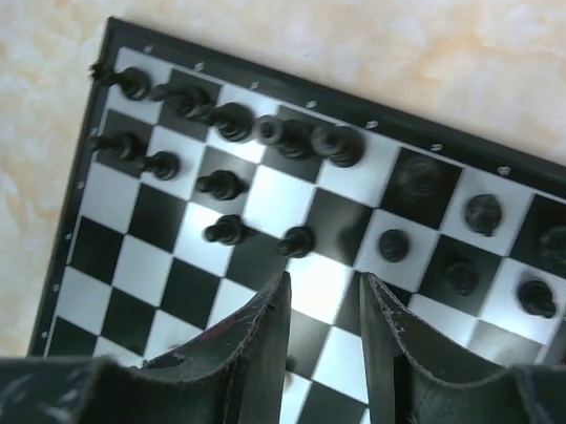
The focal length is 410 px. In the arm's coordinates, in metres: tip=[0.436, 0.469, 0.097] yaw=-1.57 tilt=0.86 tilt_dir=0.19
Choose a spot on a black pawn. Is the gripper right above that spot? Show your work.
Black pawn: at (393, 242)
Spot straight below the gripper: (350, 263)
Error right in the picture ≈ 0.021 m
Error up in the picture ≈ 0.012 m
Picture right, in the arm's axes = (cos(yaw), sin(yaw)) = (cos(-1.57), sin(-1.57)) = (0.001, -1.000)
Picture up, in the arm's axes = (-sin(yaw), cos(yaw)) = (1.000, 0.001)
Move = error right × picture right + error up × picture up = 0.021 × (0.001, -1.000) + 0.012 × (1.000, 0.001) = (0.012, -0.021) m
New position = tip + move = (0.436, 0.469) + (0.012, -0.021) = (0.448, 0.448) m
Length of the move = √(0.012² + (-0.021)²) = 0.024 m
Lined up (within 0.02 m)? 0.024 ≥ 0.02, so no
